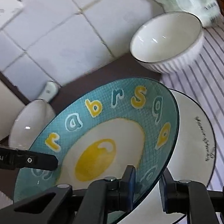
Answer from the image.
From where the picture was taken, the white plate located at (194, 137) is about 8.7 inches away.
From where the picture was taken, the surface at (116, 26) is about 14.8 inches away.
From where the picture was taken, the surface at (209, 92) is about 10.5 inches away.
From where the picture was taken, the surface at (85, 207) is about 2.8 inches away.
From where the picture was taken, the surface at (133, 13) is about 14.0 inches away.
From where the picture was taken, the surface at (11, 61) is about 16.2 inches away.
